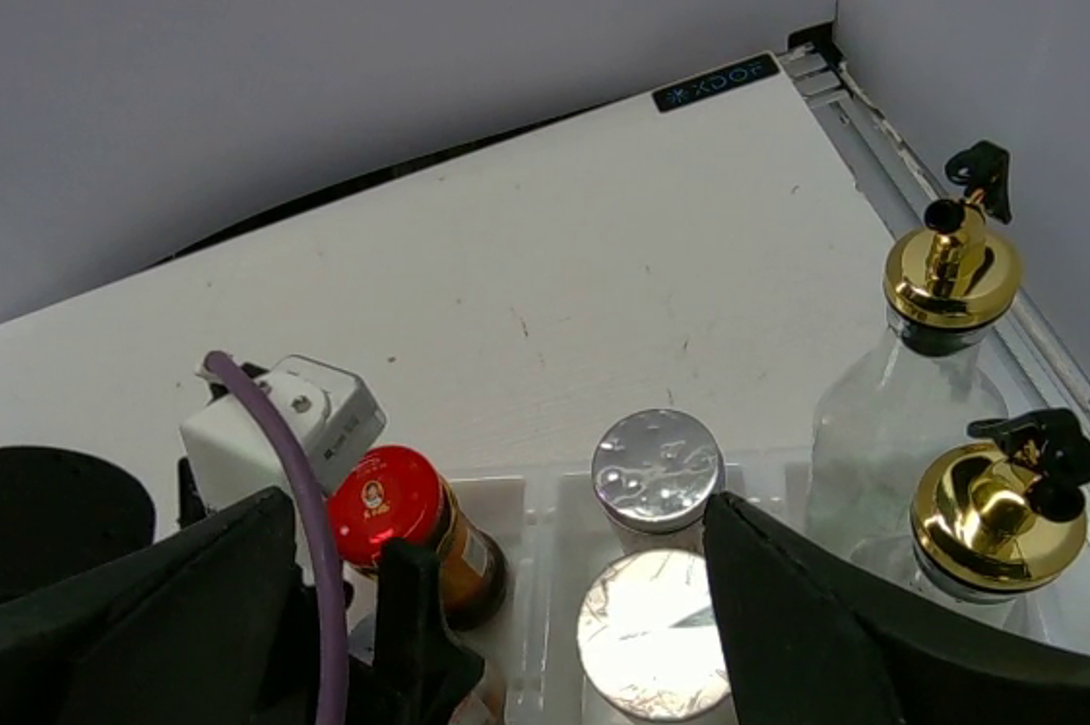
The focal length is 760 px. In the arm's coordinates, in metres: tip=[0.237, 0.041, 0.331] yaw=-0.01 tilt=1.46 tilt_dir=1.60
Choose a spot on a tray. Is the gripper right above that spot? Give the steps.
Tray: pixel (551, 510)
Where the gripper would land: (640, 699)
Gap right in the image: about -0.054 m
Gap up in the image: about 0.118 m
Image right, in the arm's axes = (cos(yaw), sin(yaw)) = (cos(-0.01), sin(-0.01)) = (1.000, -0.010)
Image up, in the arm's axes = (-sin(yaw), cos(yaw)) = (0.010, 1.000)
Move = gap right * image right + gap up * image up = -0.054 * (1.000, -0.010) + 0.118 * (0.010, 1.000) = (-0.053, 0.119) m
Goal = tip + move = (0.237, 0.041) + (-0.053, 0.119) = (0.184, 0.160) m
Length of the move = sqrt((-0.053)^2 + 0.119^2) = 0.130 m
Lined up (within 0.02 m)? 0.130 >= 0.02, so no
